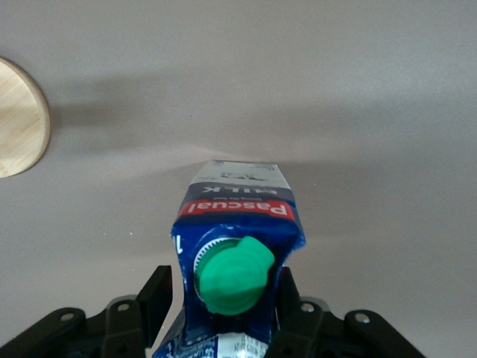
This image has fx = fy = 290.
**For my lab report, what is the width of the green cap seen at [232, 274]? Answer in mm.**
approx. 32 millimetres

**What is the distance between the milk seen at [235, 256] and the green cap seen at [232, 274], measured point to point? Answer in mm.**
approx. 7 millimetres

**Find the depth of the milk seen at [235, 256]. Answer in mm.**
approx. 108 millimetres

